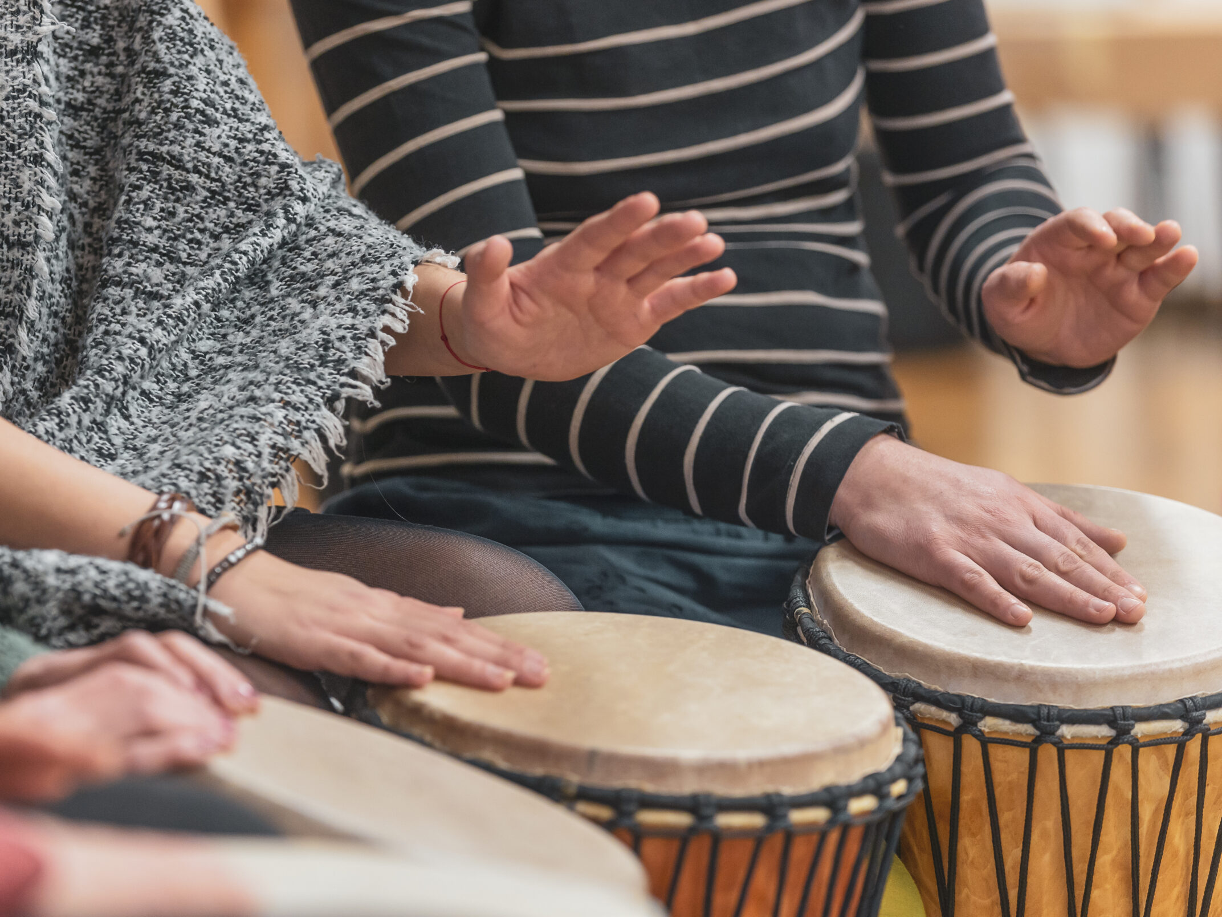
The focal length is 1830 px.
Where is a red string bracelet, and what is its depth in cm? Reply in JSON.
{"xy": [444, 329], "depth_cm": 124.1}
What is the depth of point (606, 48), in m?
1.413
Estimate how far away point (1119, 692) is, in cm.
106.9
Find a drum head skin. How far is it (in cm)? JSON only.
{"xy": [663, 708], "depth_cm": 99.1}
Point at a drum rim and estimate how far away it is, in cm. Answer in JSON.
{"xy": [723, 803], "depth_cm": 95.9}
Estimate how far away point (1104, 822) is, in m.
1.096
